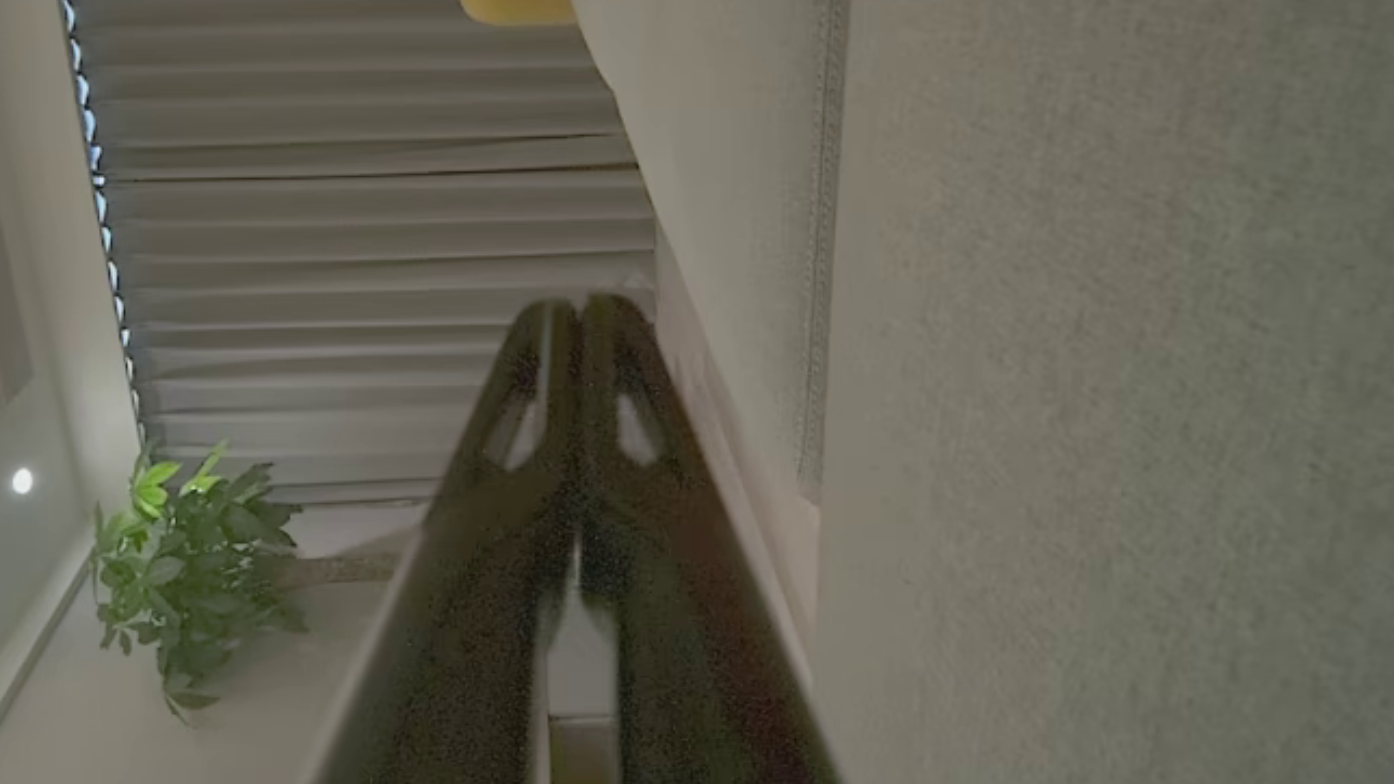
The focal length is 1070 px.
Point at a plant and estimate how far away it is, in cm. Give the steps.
Position in the image: (195, 546)
Endpoints: (97, 594), (282, 572)
Apparent size = √((282 − 97)² + (594 − 572)²) = 186 px
Actual size ≈ 58.5 cm
Depth = focal length × actual size / apparent size = 1070 × 58.5 / 186 = 336.5 cm
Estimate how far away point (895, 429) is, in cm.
31.7
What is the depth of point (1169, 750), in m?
0.184
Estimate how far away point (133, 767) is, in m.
3.180
